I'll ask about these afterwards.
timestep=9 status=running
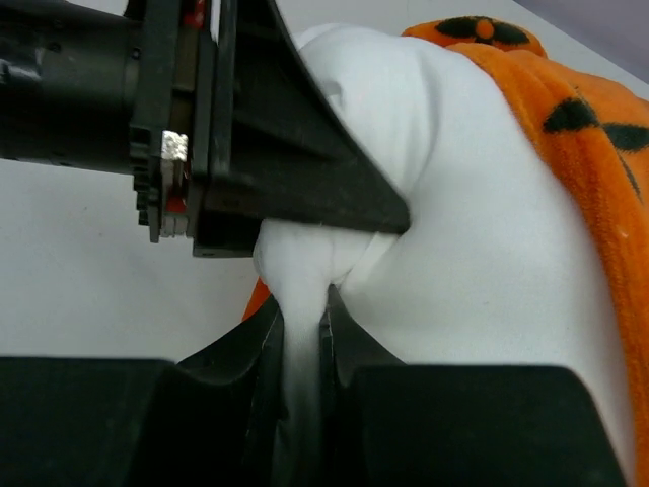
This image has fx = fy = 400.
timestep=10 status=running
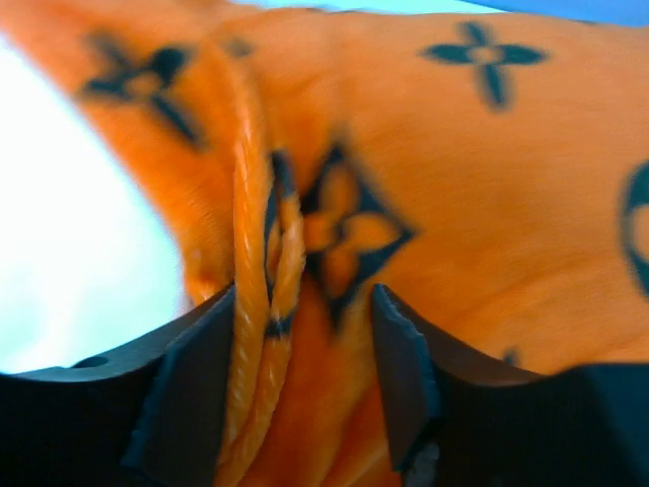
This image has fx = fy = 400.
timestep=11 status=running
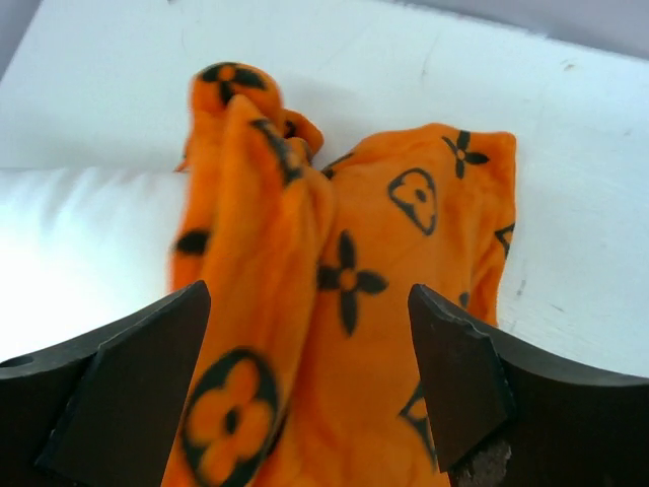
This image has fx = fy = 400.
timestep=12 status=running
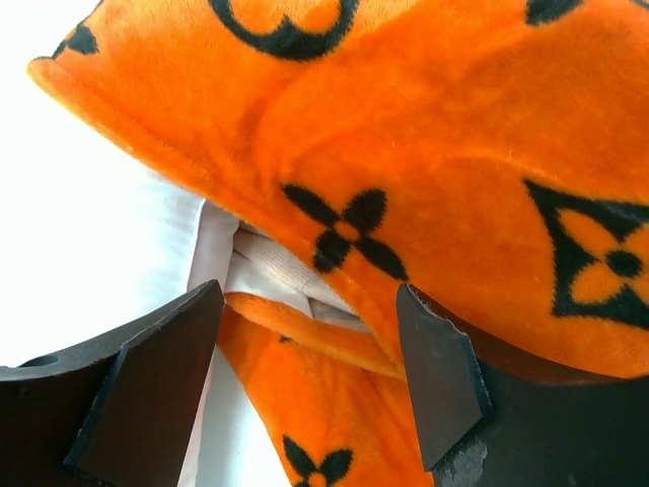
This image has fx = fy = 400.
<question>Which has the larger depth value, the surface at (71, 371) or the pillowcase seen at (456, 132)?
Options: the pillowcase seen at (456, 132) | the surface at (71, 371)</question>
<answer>the pillowcase seen at (456, 132)</answer>
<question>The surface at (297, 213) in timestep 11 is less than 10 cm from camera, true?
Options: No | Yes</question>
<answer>No</answer>
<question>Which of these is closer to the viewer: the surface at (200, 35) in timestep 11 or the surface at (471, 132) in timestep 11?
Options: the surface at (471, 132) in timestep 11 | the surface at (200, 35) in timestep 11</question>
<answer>the surface at (471, 132) in timestep 11</answer>
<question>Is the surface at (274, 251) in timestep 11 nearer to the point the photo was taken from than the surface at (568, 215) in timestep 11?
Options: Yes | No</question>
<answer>Yes</answer>
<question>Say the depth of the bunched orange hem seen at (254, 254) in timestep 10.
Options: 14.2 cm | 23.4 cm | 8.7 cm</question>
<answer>14.2 cm</answer>
